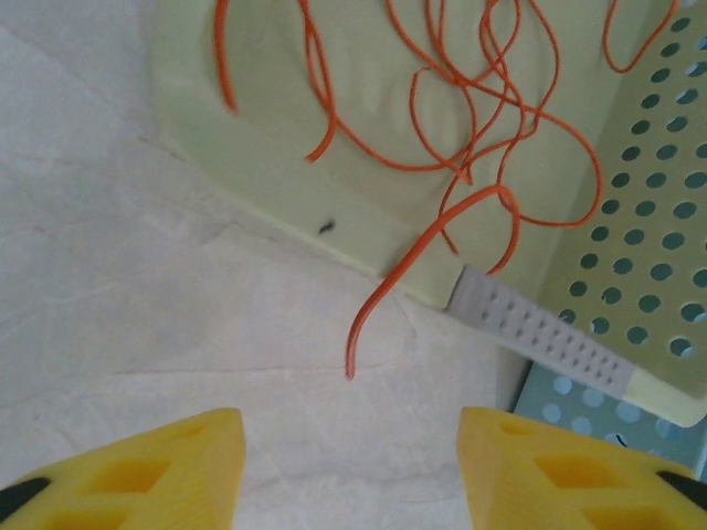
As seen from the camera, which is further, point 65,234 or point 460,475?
point 460,475

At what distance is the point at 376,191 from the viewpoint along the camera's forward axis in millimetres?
167

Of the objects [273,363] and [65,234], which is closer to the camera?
[65,234]

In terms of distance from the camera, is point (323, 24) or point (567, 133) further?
point (567, 133)

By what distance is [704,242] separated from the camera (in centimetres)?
17.7

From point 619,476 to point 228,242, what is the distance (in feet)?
0.39

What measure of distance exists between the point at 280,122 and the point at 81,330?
89mm

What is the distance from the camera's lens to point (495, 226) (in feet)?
0.66

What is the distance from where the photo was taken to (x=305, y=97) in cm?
14.7

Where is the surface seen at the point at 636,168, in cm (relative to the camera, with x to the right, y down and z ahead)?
(14.1, -4.8, 20.9)

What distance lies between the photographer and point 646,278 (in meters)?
0.19

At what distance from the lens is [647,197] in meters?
0.20

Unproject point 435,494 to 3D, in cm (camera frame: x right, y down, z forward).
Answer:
(4.4, 11.2, 21.3)

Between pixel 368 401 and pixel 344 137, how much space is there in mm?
108

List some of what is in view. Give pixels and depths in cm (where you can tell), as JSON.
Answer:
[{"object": "green basket", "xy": [652, 199], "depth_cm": 19.8}, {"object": "orange cable", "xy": [453, 216]}]

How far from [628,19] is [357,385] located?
0.24m

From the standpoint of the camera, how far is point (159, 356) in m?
0.14

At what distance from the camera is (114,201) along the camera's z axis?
0.13 metres
